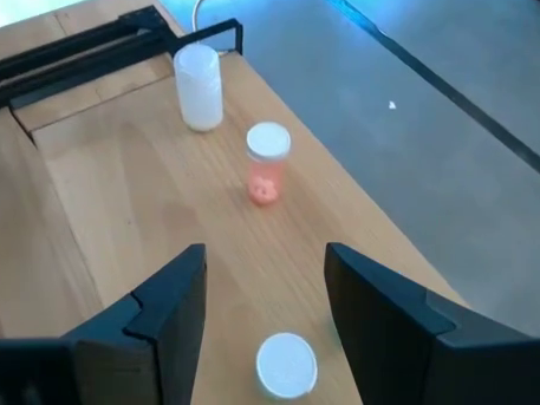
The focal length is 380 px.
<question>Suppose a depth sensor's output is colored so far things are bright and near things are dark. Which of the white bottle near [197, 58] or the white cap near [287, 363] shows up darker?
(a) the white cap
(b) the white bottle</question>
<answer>(a) the white cap</answer>
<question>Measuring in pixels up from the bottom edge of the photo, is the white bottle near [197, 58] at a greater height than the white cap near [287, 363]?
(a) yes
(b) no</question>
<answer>(a) yes</answer>
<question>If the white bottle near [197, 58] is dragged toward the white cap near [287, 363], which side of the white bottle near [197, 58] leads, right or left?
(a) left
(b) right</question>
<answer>(b) right</answer>
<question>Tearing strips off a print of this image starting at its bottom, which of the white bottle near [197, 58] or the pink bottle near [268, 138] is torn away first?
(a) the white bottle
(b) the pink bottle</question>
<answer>(b) the pink bottle</answer>
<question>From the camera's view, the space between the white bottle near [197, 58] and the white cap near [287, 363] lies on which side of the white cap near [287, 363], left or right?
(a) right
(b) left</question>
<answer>(b) left</answer>
